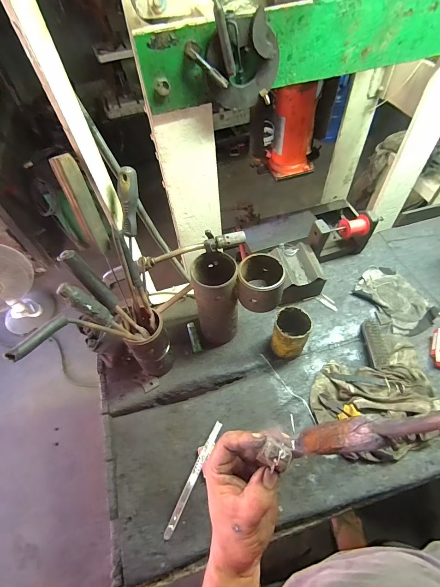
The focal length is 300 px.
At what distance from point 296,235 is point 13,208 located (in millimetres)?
1516

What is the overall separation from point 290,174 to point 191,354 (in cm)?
60.8

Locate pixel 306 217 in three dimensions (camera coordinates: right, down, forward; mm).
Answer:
(342, -300, 1178)

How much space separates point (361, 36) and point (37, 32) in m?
0.57

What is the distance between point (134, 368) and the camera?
0.69 metres

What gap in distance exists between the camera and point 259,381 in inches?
26.69

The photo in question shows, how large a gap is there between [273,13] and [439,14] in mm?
353

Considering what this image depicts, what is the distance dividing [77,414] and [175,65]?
1.58 meters

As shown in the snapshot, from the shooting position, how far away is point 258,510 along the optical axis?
0.28 meters

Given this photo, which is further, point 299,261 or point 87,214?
point 299,261

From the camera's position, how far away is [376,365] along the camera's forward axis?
639 mm

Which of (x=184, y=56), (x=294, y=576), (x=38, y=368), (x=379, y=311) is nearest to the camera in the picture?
(x=294, y=576)

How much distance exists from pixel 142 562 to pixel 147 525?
0.177 ft

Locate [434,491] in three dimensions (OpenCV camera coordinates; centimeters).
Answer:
(105.6, 97.2, 146.3)

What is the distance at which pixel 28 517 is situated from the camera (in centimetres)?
129.3

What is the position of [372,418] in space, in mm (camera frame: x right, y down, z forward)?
(106, 87, 207)

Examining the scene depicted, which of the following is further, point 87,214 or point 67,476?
point 67,476

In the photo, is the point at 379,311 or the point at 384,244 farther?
the point at 384,244

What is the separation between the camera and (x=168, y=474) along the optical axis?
59.7cm

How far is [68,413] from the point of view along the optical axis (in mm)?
1528

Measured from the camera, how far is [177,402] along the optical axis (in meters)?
0.67

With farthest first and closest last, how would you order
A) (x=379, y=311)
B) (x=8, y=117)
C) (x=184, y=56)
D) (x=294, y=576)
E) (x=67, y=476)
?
(x=8, y=117) > (x=67, y=476) > (x=379, y=311) > (x=184, y=56) > (x=294, y=576)

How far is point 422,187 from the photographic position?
1201mm
